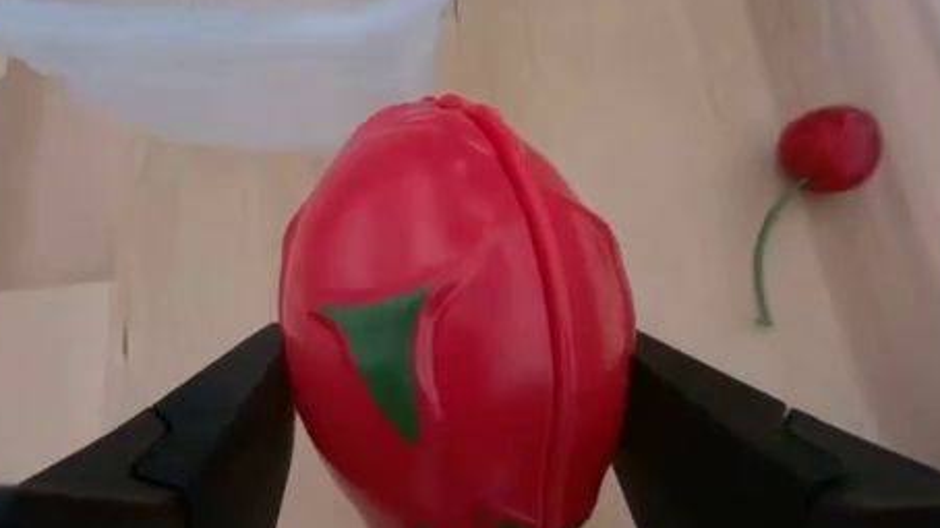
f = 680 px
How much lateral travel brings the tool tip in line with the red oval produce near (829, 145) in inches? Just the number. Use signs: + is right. 4.0
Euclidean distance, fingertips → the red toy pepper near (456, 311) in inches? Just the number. 1.3
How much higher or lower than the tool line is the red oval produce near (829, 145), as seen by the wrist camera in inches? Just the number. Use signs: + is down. -0.6
